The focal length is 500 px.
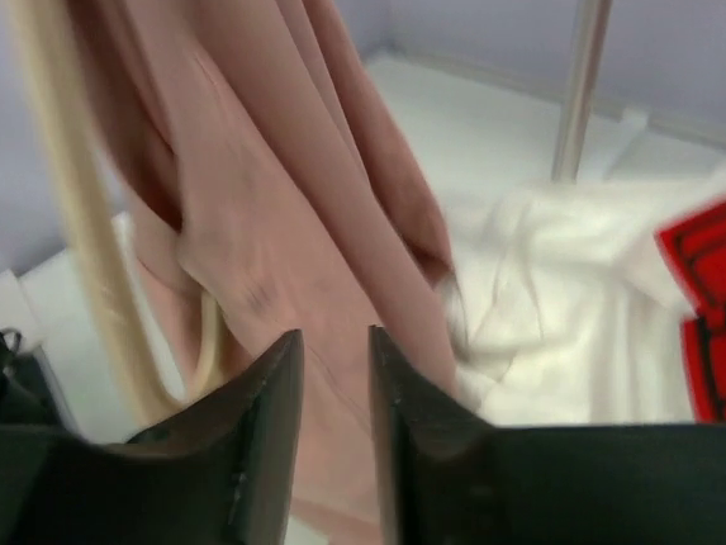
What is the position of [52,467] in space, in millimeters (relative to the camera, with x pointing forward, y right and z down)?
(34, -21, 13)

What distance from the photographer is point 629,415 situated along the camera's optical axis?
355 mm

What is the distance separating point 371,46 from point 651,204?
0.61m

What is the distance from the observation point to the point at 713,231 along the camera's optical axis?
1.384ft

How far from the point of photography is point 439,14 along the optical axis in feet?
2.69

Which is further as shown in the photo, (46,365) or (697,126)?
(697,126)

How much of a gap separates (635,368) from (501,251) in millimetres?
157

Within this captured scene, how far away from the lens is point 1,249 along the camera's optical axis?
0.66m

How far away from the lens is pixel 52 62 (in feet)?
0.44

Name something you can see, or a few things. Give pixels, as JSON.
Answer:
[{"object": "t-shirt", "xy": [262, 247]}]

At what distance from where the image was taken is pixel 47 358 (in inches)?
22.24

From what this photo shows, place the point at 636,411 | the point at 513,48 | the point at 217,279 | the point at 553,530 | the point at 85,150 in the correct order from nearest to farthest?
1. the point at 553,530
2. the point at 85,150
3. the point at 217,279
4. the point at 636,411
5. the point at 513,48

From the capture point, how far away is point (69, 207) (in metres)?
0.14

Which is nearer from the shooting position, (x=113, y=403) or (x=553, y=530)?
(x=553, y=530)

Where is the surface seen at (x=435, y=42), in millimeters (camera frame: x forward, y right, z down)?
(865, 124, -397)

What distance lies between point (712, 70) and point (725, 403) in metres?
0.42

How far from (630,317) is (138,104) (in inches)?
14.61

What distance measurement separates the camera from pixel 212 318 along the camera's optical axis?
0.20 metres
